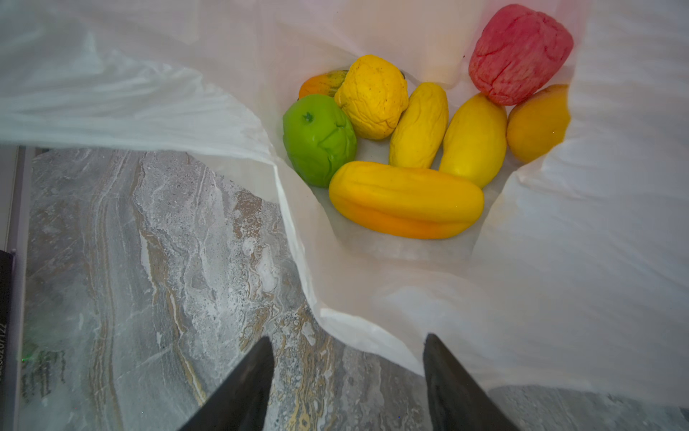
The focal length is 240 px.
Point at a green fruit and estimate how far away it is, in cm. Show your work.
Location: (319, 138)
Edge pixels: (291, 106), (340, 166)
Apparent size = sqrt((340 - 291)**2 + (166 - 106)**2) = 77 px
Actual size ~ 6.6 cm
Distance = focal length * actual size / apparent size = 240 * 6.6 / 77 = 20.6 cm
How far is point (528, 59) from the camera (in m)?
0.18
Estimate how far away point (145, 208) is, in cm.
24.9
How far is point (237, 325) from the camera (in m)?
0.18
